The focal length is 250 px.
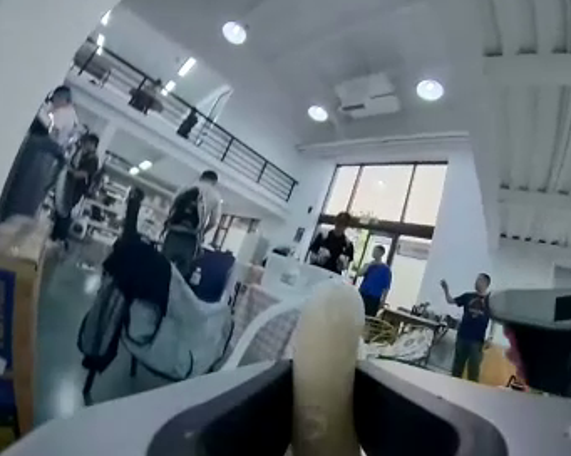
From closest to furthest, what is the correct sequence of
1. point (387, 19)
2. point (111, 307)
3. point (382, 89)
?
point (111, 307) → point (387, 19) → point (382, 89)

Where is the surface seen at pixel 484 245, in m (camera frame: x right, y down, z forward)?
(3.769, 0.307, 3.947)

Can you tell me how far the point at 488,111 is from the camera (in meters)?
1.434

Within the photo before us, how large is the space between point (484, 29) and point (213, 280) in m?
2.528

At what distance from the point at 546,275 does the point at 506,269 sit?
743mm

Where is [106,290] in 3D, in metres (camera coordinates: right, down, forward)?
(-0.639, 0.213, 0.804)

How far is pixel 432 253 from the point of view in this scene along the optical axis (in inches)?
180.96

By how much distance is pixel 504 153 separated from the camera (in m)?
1.953

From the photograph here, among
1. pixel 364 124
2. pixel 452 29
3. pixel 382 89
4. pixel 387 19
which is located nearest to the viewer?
pixel 452 29

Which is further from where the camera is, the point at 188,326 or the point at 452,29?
the point at 452,29

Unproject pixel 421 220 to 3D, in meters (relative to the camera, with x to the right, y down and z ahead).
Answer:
(3.025, -0.192, 5.181)

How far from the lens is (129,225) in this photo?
9.479 feet

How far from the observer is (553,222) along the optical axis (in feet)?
8.116

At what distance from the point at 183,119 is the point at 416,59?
17.438 ft

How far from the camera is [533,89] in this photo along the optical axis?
1211 mm

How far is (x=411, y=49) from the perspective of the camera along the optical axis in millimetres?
4039

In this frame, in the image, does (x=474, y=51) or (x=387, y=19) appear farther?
(x=387, y=19)

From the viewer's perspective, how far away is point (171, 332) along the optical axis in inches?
32.19

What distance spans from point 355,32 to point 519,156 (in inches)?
160.47

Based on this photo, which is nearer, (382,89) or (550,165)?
(550,165)

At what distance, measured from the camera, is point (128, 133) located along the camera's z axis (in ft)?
15.817

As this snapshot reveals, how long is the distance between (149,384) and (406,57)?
6175 millimetres

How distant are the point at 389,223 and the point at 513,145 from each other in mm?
3917
